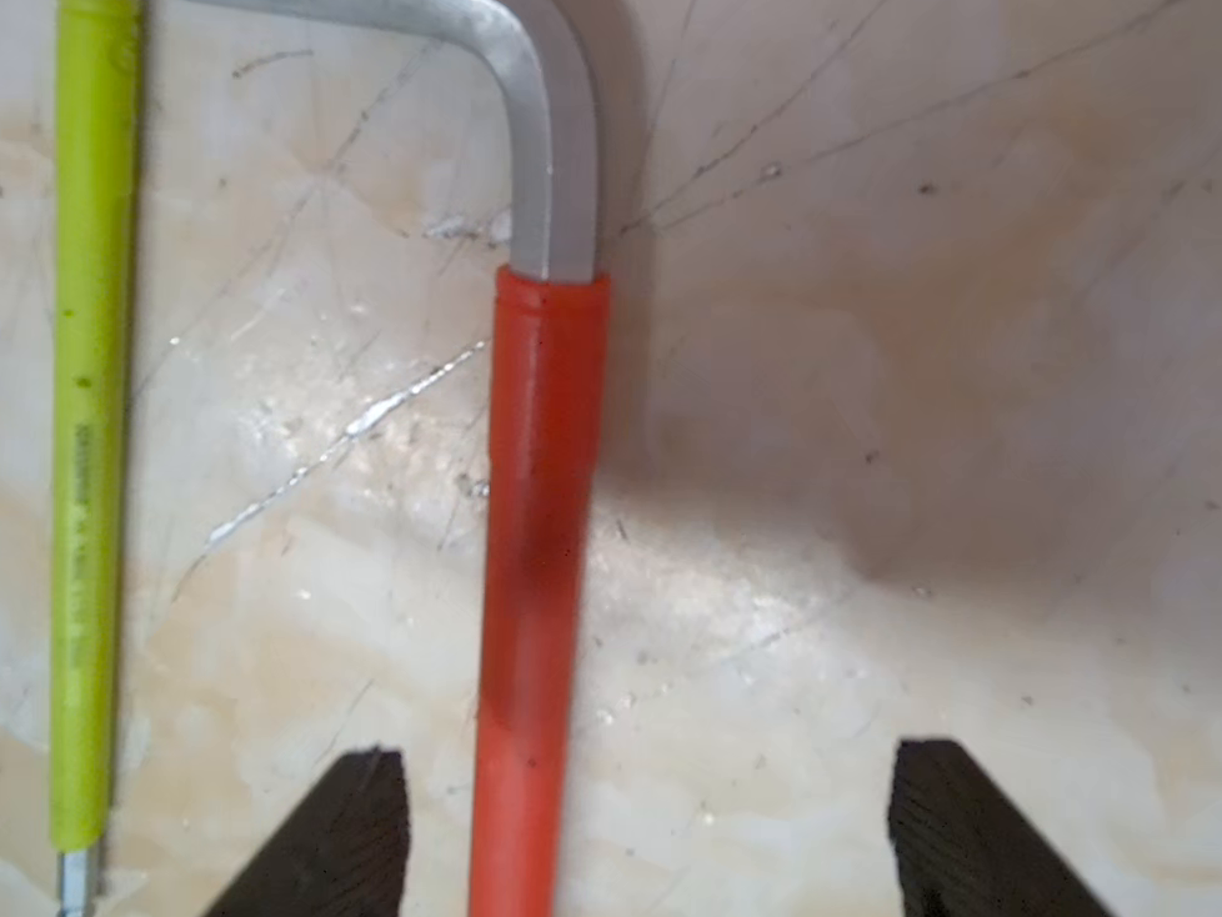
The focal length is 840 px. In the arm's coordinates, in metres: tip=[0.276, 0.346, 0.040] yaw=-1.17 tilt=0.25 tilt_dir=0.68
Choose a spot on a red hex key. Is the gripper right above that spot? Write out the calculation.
Red hex key: pixel (534, 574)
Where the gripper would land: (650, 666)
Offset right in the image: about -0.015 m
Offset up in the image: about 0.018 m
Image right, in the arm's axes = (cos(yaw), sin(yaw)) = (cos(-1.17), sin(-1.17)) = (0.390, -0.921)
Image up, in the arm's axes = (-sin(yaw), cos(yaw)) = (0.921, 0.390)
Move = offset right * image right + offset up * image up = -0.015 * (0.390, -0.921) + 0.018 * (0.921, 0.390) = (0.011, 0.021) m
New position = tip + move = (0.276, 0.346) + (0.011, 0.021) = (0.287, 0.367) m
Length of the move = sqrt(0.011^2 + 0.021^2) = 0.024 m
Lined up (within 0.02 m)? 0.024 >= 0.02, so no
